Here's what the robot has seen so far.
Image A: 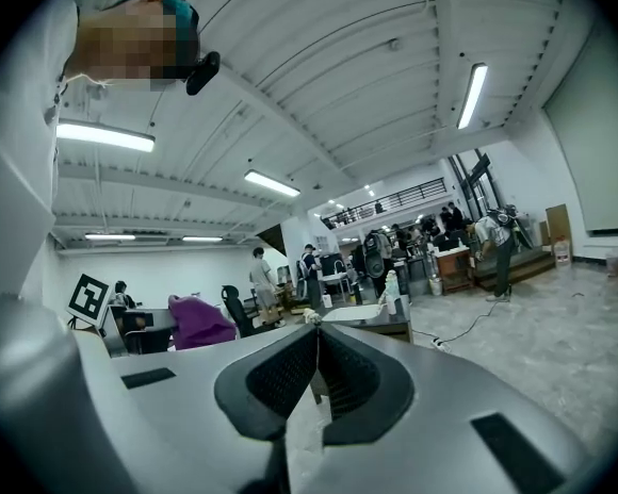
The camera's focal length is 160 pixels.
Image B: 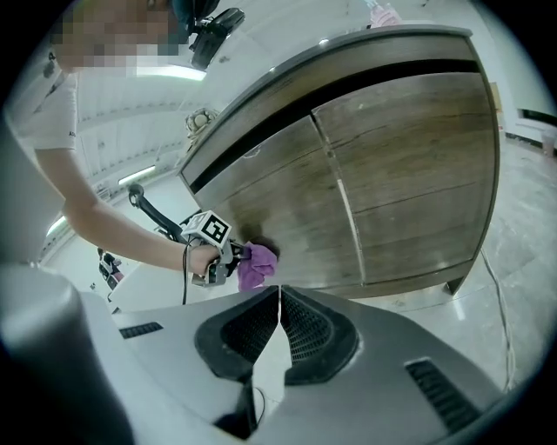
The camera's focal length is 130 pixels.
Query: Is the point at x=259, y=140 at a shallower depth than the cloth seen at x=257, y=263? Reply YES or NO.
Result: YES
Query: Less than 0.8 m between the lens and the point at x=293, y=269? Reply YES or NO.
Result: YES
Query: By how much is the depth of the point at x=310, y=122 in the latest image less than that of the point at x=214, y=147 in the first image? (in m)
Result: 1.57
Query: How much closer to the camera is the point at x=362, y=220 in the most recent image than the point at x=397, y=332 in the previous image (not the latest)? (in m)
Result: 0.51
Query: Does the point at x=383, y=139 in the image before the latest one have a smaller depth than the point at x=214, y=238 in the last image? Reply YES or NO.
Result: NO
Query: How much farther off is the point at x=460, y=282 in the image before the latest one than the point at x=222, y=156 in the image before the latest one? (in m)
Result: 0.33
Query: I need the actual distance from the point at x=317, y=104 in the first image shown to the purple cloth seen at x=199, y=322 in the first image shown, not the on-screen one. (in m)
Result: 2.17
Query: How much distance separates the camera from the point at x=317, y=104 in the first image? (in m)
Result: 1.47
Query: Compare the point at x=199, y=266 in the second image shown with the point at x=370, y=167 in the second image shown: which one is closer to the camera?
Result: point at x=370, y=167 in the second image shown
